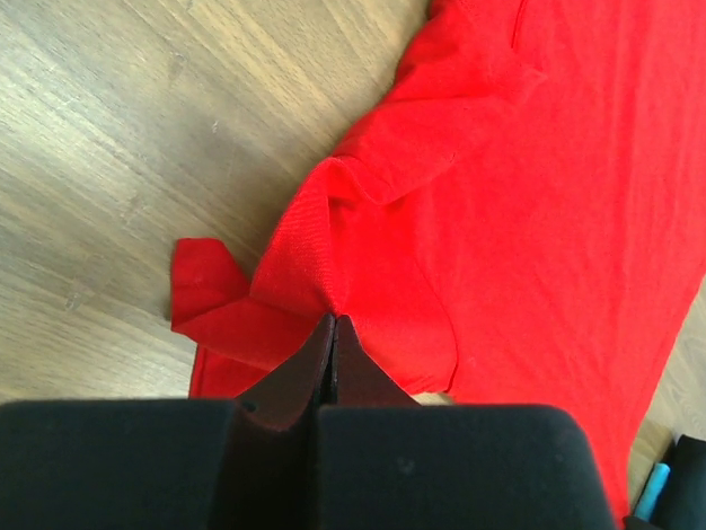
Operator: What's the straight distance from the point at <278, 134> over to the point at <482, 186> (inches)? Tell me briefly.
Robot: Close to 5.7 inches.
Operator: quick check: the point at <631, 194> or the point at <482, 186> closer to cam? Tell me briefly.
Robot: The point at <482, 186> is in front.
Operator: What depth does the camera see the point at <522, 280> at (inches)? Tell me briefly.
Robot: 13.1 inches from the camera.
